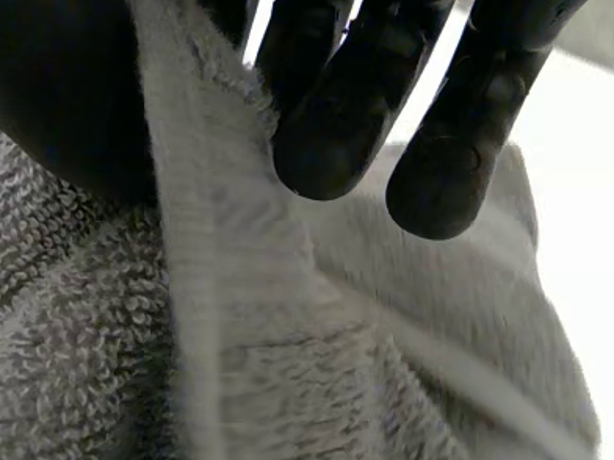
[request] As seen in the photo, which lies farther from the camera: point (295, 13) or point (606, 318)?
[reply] point (606, 318)
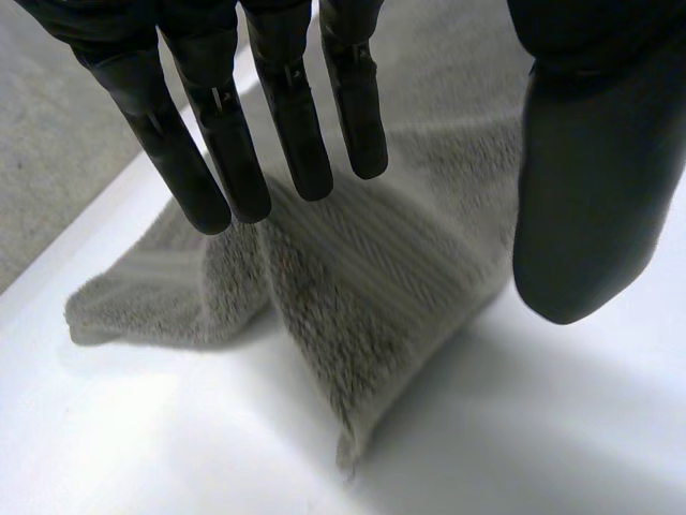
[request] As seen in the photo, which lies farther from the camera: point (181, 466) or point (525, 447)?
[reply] point (181, 466)
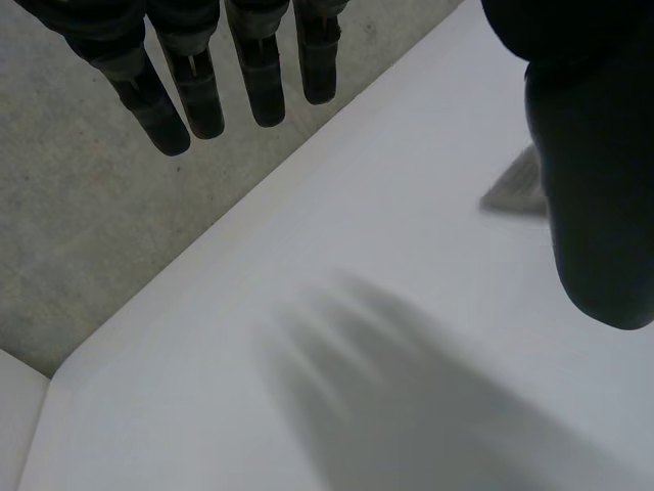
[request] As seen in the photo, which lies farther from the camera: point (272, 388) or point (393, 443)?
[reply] point (272, 388)
